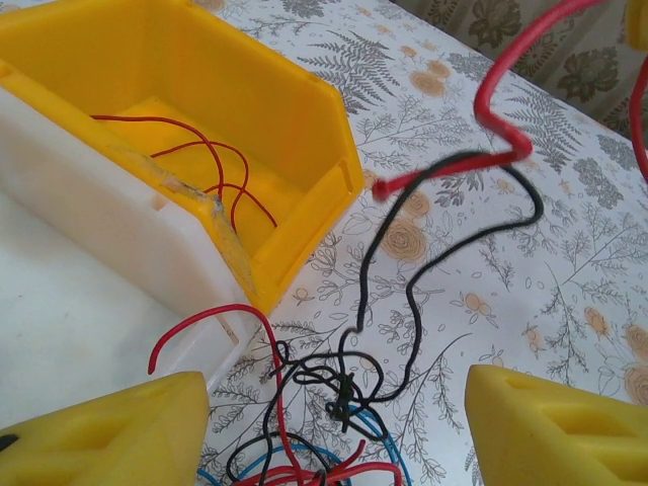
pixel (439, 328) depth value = 252 millimetres
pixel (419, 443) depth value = 208 millimetres
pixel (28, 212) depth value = 212 millimetres
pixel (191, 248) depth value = 154 millimetres
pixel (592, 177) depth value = 407 millimetres
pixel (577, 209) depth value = 368 millimetres
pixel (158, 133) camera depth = 269 millimetres
